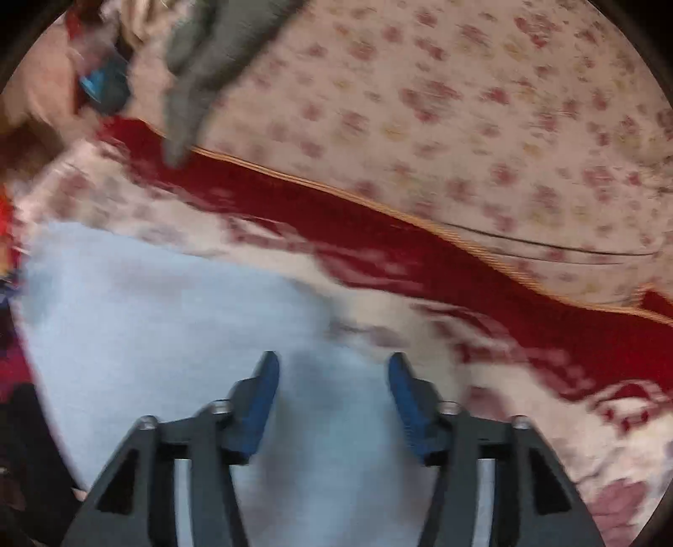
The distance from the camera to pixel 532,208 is 23.1 cm.
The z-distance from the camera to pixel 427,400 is 8.4 cm.
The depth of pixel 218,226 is 32.4 cm.
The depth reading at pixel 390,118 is 26.6 cm.
